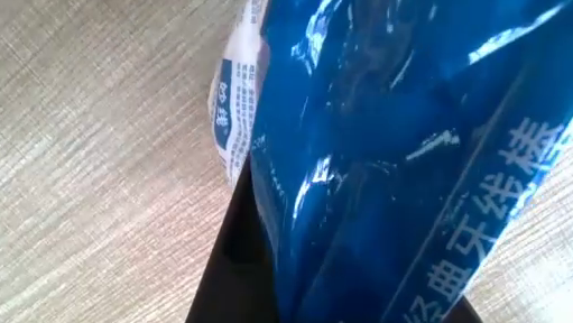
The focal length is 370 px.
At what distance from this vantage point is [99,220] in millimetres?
175

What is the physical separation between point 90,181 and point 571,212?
23.7cm

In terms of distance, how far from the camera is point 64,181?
6.71 inches

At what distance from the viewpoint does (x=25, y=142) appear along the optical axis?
6.55 inches

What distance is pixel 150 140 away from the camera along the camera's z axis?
16.7 centimetres

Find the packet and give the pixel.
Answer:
[406, 138]

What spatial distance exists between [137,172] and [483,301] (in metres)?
0.189

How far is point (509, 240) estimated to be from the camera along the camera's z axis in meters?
0.186

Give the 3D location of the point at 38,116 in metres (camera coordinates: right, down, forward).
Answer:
(-0.116, -0.021, 0.164)

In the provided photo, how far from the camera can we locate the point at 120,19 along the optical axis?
0.157m

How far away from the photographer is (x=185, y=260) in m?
0.180

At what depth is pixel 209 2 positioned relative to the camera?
0.513ft

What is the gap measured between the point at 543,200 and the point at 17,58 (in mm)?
257

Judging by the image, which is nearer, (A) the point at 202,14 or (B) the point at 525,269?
(A) the point at 202,14

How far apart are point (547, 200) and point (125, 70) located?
21.1 centimetres

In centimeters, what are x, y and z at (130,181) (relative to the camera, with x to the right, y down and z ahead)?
(-7.5, 0.9, 17.1)
